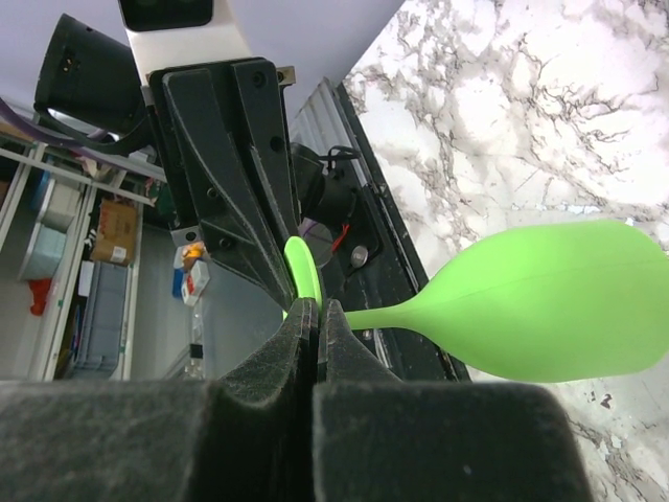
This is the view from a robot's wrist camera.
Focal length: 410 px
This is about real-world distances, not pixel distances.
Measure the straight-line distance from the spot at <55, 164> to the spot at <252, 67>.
Roughly 2.71 meters in a straight line.
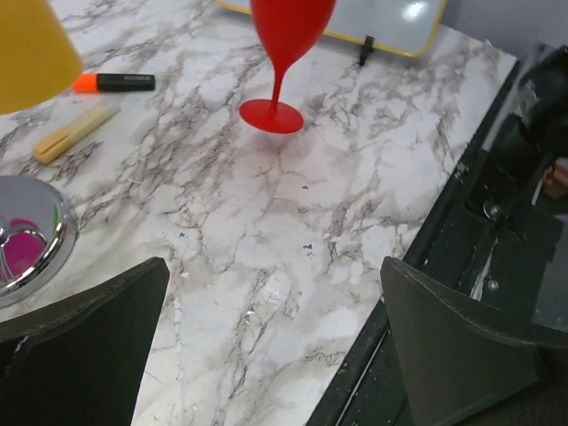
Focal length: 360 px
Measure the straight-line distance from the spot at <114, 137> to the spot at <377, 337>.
Roughly 0.39 meters in a straight line.
